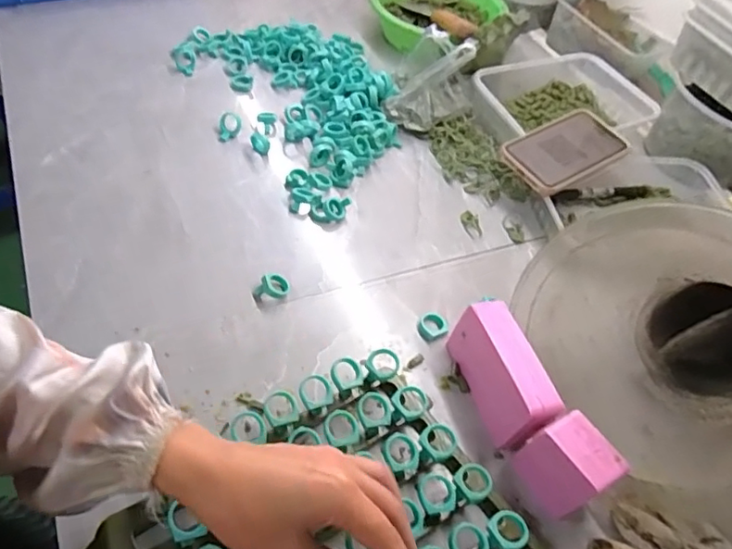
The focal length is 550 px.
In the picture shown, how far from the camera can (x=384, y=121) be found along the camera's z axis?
28.40 inches

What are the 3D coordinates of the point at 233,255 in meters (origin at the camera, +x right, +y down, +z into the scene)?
(-0.141, -0.020, 0.568)

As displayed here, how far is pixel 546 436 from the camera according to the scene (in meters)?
0.443

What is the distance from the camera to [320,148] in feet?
2.207

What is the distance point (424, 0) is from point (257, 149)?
0.427m

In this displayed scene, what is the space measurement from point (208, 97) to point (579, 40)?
57.3 cm

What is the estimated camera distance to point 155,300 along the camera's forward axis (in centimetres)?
52.0

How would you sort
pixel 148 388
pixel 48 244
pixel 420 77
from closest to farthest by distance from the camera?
pixel 148 388 < pixel 48 244 < pixel 420 77

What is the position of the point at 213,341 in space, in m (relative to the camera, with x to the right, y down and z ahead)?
(-0.142, 0.062, 0.495)

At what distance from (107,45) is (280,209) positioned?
1.311ft

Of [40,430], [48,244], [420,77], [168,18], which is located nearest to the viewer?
[40,430]

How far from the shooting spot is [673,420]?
1.642ft

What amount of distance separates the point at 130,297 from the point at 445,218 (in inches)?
14.39

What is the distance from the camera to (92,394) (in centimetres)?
30.0

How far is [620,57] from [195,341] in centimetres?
75.5

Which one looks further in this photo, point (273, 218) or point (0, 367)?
point (273, 218)

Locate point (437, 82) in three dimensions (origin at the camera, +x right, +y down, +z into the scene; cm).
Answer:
(8.6, -24.3, 73.3)

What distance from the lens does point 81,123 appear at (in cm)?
64.1

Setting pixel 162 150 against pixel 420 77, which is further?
pixel 420 77

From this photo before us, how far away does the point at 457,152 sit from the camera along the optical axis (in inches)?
28.66

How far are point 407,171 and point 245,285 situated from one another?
0.276 metres

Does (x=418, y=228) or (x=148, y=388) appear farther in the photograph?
(x=418, y=228)

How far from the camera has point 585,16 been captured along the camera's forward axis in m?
0.887
